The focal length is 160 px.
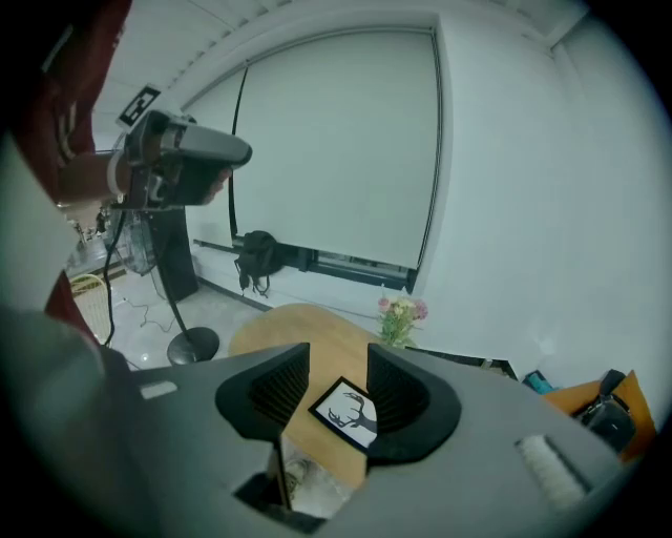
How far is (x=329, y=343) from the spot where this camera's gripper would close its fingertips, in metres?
0.540

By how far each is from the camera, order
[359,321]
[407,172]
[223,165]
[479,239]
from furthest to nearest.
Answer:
[359,321], [407,172], [479,239], [223,165]

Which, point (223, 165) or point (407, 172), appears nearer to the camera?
point (223, 165)

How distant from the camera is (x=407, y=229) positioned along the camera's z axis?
932mm

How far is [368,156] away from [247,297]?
1540 mm

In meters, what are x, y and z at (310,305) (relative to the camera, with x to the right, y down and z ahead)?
(-0.140, 0.206, 0.809)

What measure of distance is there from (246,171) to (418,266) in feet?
5.224

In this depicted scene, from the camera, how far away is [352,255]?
3.668 ft

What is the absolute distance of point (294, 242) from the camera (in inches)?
48.48

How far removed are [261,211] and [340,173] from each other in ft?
2.436

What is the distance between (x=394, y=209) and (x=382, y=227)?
13.3cm

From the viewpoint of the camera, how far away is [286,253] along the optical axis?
140.2 cm

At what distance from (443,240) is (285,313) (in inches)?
34.11

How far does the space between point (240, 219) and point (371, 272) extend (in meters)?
1.315

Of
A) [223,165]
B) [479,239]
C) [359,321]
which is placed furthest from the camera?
[359,321]

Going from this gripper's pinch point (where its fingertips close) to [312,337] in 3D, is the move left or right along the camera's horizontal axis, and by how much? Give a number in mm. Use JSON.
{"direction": "left", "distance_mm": 92}

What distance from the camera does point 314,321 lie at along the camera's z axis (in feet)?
2.293

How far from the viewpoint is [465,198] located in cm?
60.8

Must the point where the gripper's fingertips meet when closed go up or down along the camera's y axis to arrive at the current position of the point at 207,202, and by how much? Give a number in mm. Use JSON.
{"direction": "up", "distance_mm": 138}

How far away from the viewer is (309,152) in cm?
96.0

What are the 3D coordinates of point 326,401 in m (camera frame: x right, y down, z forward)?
(-0.031, 0.381, 0.363)

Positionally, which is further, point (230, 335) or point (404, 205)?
point (230, 335)

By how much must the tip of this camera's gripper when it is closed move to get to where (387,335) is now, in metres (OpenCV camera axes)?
(0.144, 0.135, 0.288)

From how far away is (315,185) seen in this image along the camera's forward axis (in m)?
1.026

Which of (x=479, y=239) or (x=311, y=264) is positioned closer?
(x=479, y=239)

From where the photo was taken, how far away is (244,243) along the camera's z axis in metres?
1.187

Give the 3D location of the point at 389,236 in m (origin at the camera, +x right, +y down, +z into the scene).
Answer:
(0.336, -0.187, 0.988)
